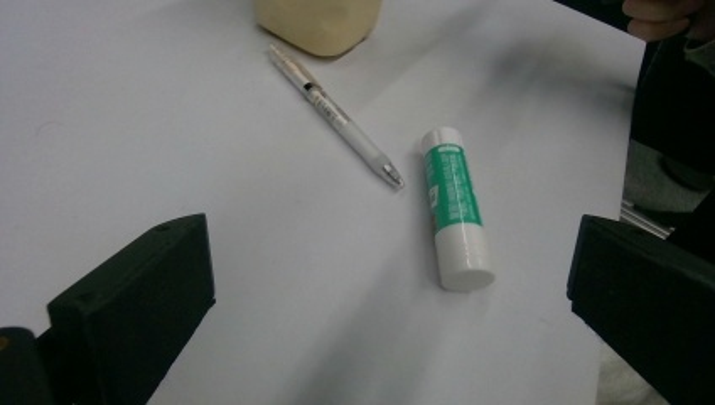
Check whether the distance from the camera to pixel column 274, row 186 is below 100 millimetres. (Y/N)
N.
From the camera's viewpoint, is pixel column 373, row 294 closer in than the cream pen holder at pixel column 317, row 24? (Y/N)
Y.
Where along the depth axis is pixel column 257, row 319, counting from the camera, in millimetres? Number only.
160
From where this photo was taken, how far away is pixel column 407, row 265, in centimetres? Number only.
19
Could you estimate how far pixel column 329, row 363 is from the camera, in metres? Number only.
0.16
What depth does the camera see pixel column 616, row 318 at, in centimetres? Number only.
8
